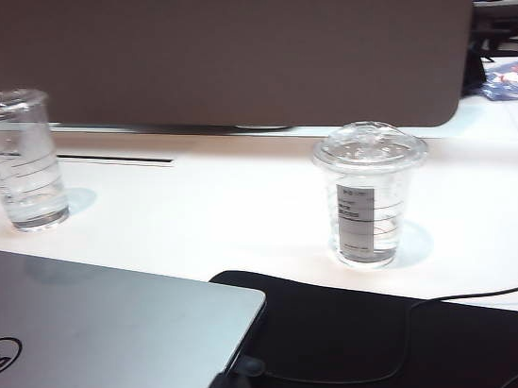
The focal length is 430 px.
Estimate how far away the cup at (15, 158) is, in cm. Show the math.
Physical size ≈ 15.4 cm
Edge pixels: (2, 92), (29, 230)
Apparent size = √((29 - 2)² + (230 - 92)²) = 141 px
Distance = focal length × physical size / apparent size = 430 × 15.4 / 141 = 47.0 cm
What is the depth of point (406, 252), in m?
0.412
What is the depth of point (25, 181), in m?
0.476
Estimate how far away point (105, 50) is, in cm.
73.3
